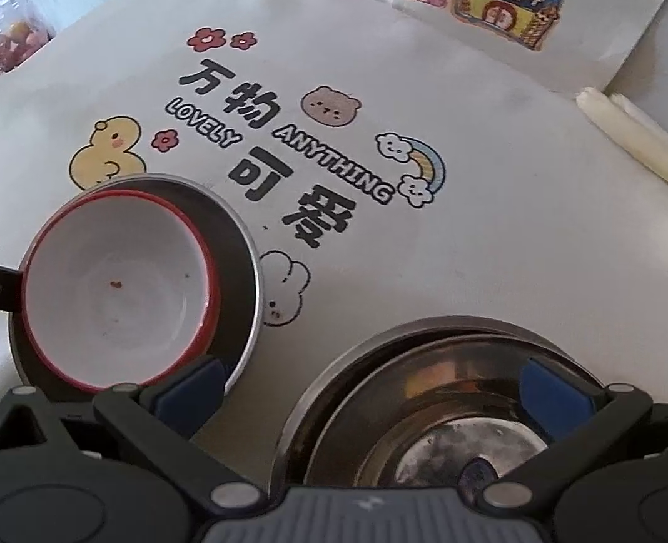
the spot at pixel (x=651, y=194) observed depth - 282 millimeters
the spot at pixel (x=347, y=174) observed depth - 280 millimeters
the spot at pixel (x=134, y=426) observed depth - 74 millimeters
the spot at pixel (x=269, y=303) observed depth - 245 millimeters
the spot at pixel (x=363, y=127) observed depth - 296 millimeters
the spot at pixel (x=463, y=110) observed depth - 306 millimeters
